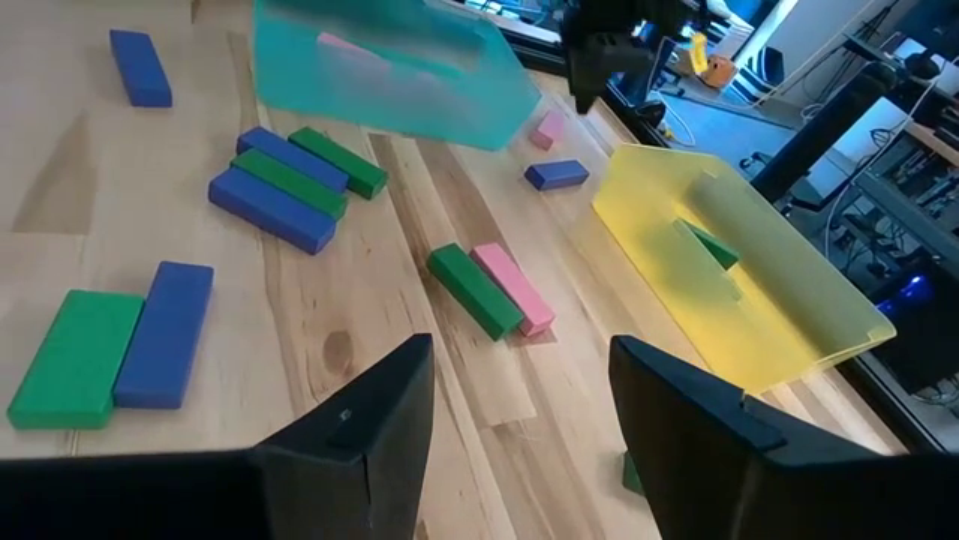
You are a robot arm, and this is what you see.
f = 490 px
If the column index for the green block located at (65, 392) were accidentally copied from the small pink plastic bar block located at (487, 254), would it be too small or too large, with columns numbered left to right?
too large

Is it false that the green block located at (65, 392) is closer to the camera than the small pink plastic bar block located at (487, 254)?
no

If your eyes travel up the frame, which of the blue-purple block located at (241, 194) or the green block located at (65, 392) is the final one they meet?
the blue-purple block

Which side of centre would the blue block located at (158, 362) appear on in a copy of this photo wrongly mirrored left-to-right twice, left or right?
left

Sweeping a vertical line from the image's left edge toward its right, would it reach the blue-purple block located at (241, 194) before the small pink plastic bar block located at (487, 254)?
yes

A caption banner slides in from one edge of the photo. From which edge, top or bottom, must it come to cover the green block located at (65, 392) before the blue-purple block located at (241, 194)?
bottom

